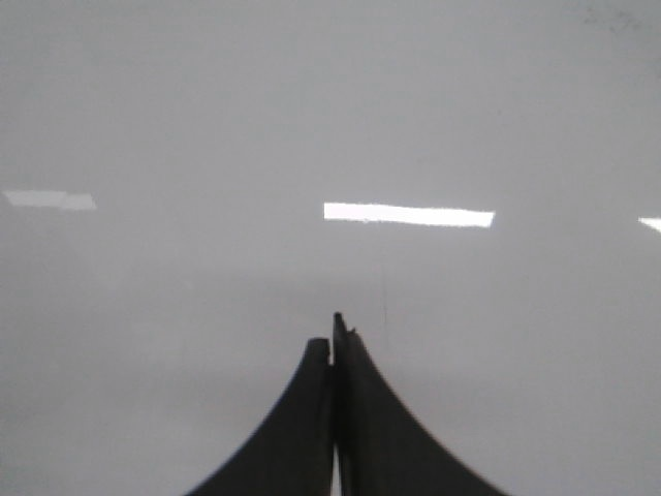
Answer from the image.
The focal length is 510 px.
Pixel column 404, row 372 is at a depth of 12.3in.
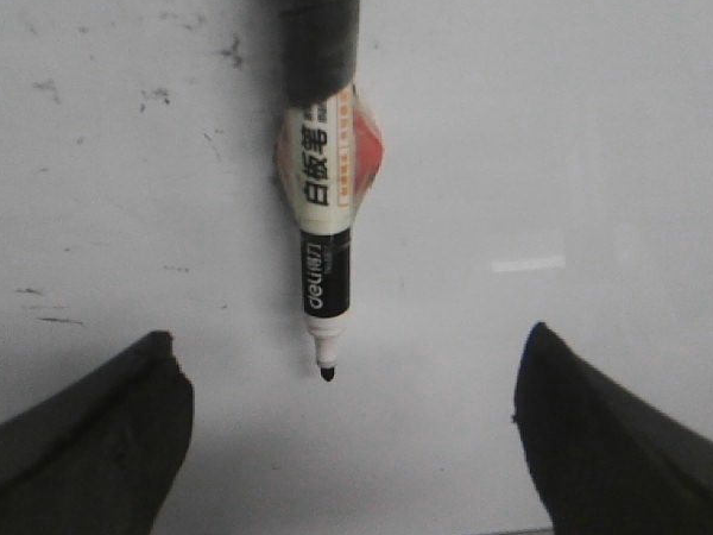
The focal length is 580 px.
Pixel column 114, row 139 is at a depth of 6.6in.
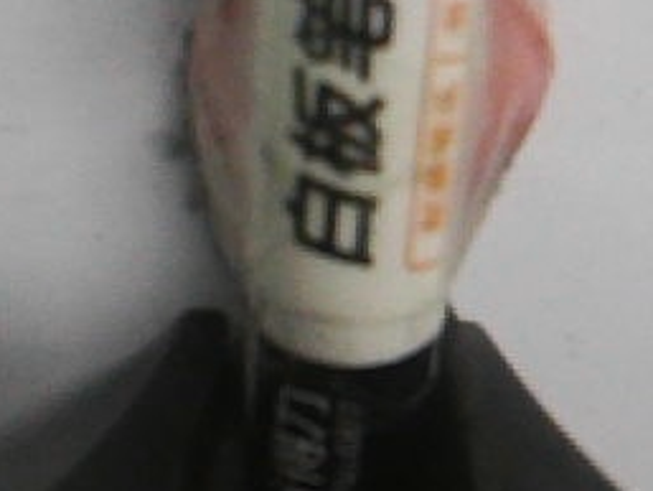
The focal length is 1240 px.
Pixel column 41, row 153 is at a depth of 4.8in.
